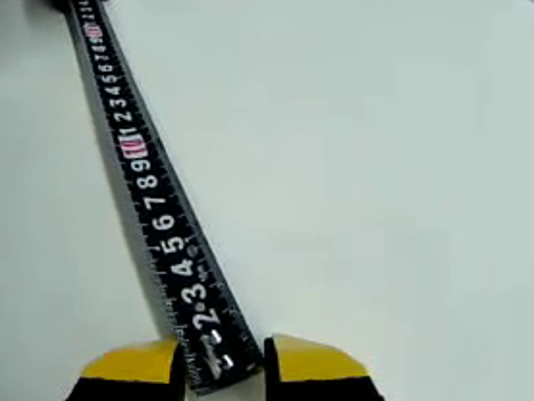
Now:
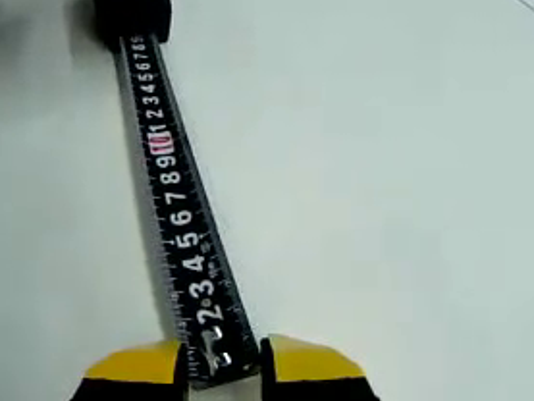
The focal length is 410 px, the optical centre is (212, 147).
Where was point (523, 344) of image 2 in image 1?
[457, 228]
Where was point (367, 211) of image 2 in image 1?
[289, 118]
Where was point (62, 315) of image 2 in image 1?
[27, 224]
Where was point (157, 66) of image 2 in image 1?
[102, 20]
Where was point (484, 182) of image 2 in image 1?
[404, 92]
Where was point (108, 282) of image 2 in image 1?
[66, 193]
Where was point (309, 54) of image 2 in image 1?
[237, 2]
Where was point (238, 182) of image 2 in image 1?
[173, 104]
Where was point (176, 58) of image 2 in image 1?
[120, 16]
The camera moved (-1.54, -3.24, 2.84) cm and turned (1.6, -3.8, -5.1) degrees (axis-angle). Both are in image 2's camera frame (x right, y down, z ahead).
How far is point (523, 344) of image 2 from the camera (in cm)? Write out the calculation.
Match in image 1: (457, 228)
Lens distortion: too large to triangulate
Estimated depth ≈ 12.1 cm
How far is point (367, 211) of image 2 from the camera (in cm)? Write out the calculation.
Match in image 1: (289, 118)
Lens distortion: too large to triangulate
Estimated depth ≈ 16.9 cm
